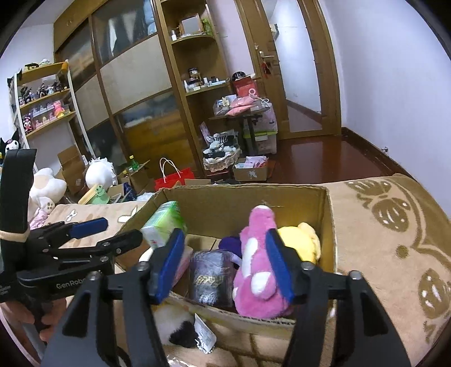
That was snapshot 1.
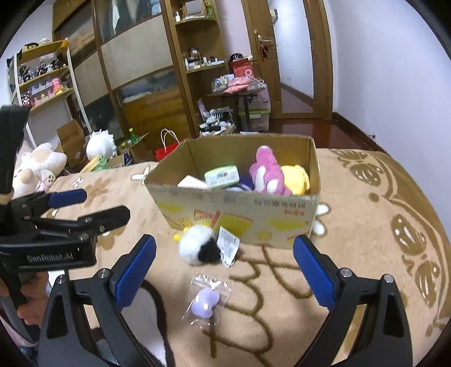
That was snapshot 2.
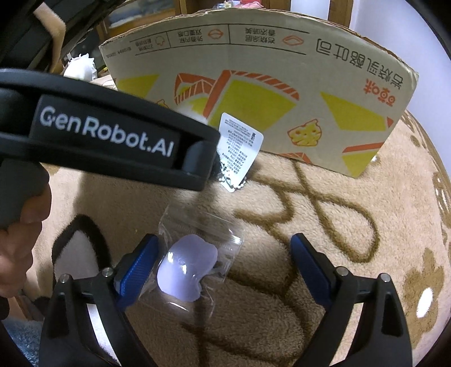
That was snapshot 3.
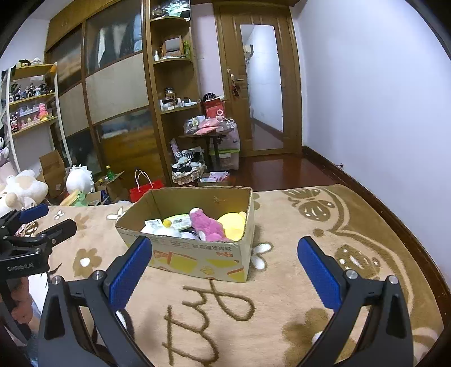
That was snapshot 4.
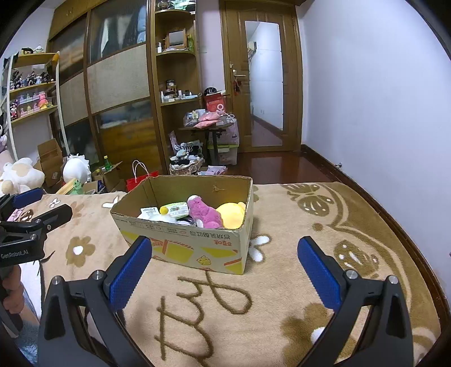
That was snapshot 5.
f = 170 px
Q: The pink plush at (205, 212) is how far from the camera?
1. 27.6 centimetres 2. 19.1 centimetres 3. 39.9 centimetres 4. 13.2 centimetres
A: 1
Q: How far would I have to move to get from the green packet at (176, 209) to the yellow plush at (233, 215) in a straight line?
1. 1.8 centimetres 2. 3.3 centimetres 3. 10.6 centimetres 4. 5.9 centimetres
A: 3
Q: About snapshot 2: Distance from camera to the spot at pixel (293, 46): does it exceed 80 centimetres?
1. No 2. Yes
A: 2
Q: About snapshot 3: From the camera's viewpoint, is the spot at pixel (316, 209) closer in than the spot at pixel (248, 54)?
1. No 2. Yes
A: 1
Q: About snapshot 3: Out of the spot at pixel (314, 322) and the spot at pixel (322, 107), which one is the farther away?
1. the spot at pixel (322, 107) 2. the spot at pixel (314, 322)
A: 1
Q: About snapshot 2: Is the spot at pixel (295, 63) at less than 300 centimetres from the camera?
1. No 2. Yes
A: 2
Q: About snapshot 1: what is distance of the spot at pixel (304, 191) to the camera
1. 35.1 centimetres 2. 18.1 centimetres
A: 2
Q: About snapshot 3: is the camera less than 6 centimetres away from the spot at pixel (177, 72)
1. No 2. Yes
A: 1
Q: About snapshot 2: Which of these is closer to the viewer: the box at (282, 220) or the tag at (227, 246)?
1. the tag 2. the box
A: 2
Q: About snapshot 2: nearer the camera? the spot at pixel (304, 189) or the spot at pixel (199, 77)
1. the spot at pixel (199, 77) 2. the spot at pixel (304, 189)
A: 2
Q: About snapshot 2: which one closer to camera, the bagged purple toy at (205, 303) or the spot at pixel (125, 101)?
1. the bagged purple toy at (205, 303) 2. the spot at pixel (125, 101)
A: 1
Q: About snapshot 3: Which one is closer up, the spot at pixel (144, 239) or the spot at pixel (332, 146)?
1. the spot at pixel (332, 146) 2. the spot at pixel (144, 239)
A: 2
